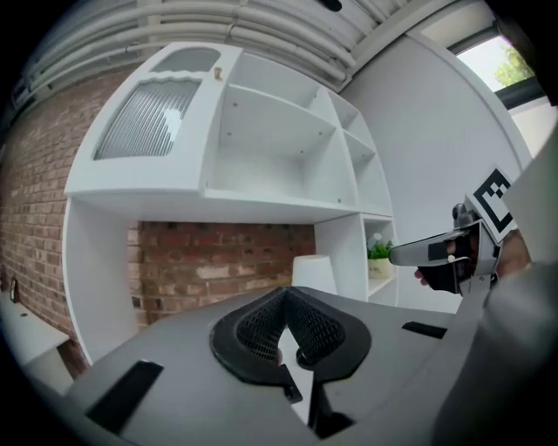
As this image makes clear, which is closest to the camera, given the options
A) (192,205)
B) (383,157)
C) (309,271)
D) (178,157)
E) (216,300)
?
(178,157)

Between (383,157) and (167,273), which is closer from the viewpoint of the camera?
(167,273)

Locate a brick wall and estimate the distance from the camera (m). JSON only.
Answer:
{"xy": [218, 270], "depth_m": 0.439}

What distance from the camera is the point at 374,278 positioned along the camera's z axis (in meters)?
0.440

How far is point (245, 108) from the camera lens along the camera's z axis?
1.036ft

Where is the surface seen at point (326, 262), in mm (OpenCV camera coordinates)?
(126, 116, 357)

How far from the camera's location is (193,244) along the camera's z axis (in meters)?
0.416

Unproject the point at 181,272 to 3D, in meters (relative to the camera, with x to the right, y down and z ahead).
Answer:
(-0.353, 0.177, 0.382)

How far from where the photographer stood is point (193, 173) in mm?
169

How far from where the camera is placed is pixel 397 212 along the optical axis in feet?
2.366

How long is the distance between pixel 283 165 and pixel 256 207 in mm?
372

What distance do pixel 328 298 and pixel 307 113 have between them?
482 millimetres

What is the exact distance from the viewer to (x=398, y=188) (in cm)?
70.4

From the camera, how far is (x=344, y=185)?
15.54 inches

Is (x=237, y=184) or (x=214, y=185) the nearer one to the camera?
(x=214, y=185)

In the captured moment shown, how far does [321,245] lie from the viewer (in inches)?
20.30

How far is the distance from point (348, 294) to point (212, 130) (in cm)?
57.6

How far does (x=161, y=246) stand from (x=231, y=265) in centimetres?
26.3
